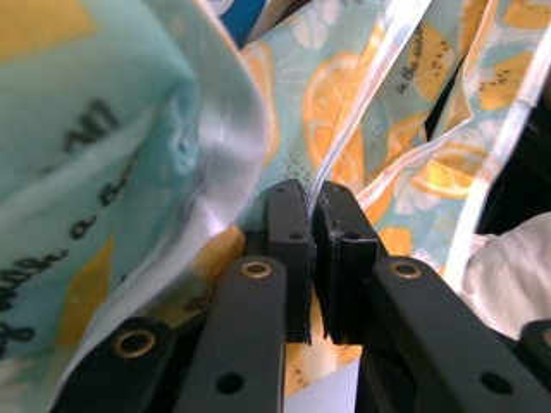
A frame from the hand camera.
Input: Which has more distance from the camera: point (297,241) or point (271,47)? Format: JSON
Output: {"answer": "point (271,47)"}
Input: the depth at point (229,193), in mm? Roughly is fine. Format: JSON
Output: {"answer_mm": 84}
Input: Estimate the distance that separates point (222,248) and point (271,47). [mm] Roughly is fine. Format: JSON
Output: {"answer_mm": 82}
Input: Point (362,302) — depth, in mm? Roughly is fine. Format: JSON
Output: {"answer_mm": 84}
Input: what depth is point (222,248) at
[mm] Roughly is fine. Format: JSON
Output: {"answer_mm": 92}
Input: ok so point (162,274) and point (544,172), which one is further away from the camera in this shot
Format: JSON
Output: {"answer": "point (544,172)"}
